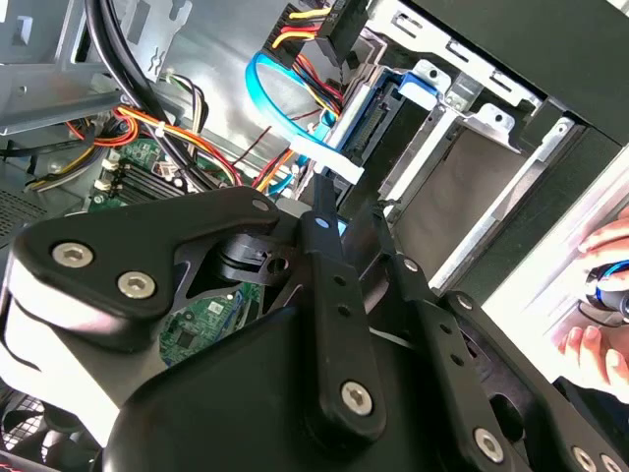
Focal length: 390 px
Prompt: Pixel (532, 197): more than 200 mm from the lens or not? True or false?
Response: False.

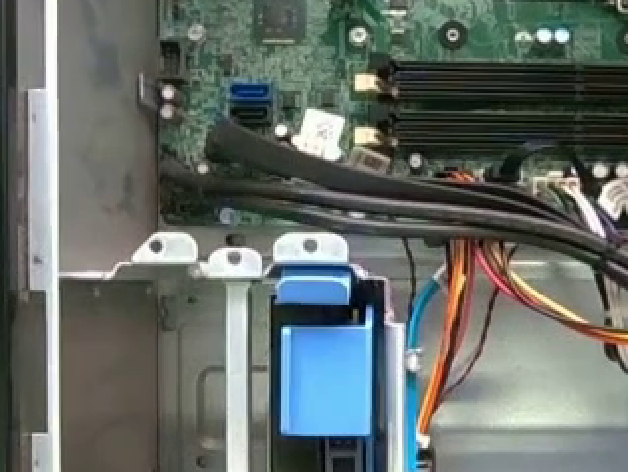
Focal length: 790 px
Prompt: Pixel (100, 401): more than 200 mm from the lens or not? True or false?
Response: True.

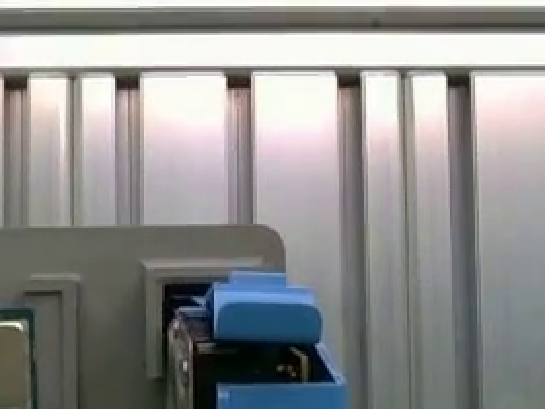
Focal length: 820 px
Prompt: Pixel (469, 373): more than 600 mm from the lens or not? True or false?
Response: False.

